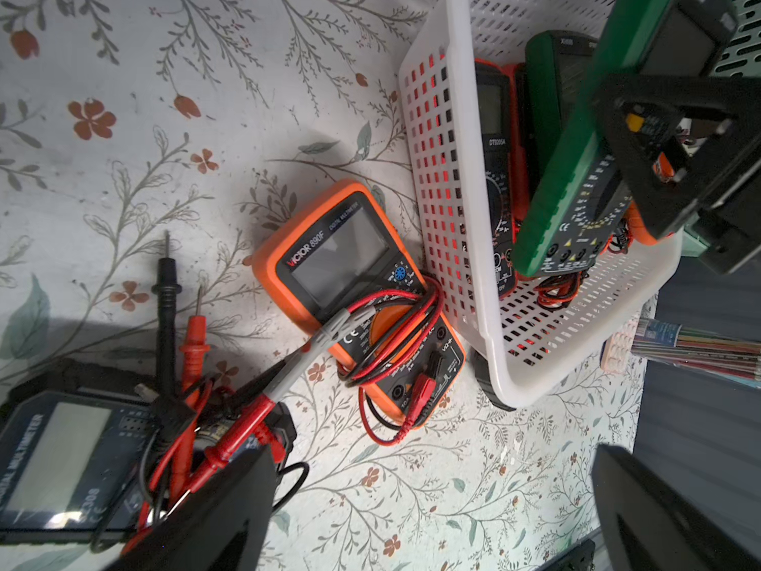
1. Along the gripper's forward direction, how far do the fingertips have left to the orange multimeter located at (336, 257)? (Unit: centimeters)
That'd be 11.9 cm.
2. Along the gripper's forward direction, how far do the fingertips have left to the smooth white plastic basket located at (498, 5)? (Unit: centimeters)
That'd be 21.4 cm.
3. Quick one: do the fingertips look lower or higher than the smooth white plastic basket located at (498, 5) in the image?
The fingertips are lower in the image.
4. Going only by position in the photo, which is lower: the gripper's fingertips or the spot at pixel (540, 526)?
In the photo, the spot at pixel (540, 526) appears lower than the gripper's fingertips.
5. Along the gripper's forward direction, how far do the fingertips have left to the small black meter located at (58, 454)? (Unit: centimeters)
That'd be 3.2 cm.
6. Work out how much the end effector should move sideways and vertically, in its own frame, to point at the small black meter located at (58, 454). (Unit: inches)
The alignment correction needed for the small black meter located at (58, 454) in gripper coordinates is 6.1 in to the left and 1.6 in down.
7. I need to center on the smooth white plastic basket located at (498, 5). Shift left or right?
From what I can see, right.
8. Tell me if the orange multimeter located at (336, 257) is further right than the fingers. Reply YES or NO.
NO
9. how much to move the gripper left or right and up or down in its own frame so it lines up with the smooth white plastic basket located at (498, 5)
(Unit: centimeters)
The in-plane displacement from the gripper axis to the smooth white plastic basket located at (498, 5) amounts to 4.6 cm to the right and 13.3 cm up.
